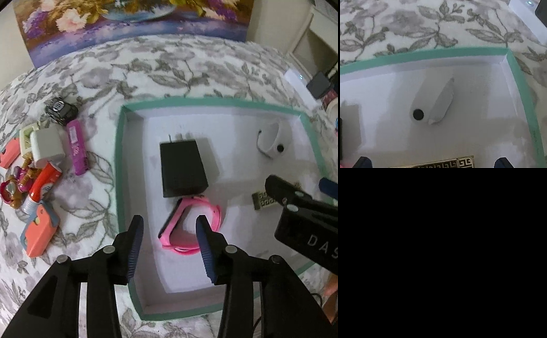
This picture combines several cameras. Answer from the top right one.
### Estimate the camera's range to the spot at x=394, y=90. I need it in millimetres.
Maybe 180 millimetres.

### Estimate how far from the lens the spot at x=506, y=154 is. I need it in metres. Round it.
0.15 metres or so.

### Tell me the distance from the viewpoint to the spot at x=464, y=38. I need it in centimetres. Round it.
It's about 23 centimetres away.

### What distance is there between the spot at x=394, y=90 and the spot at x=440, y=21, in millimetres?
138 millimetres

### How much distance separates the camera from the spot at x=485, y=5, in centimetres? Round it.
Depth: 28 centimetres.

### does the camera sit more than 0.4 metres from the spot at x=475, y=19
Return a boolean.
False

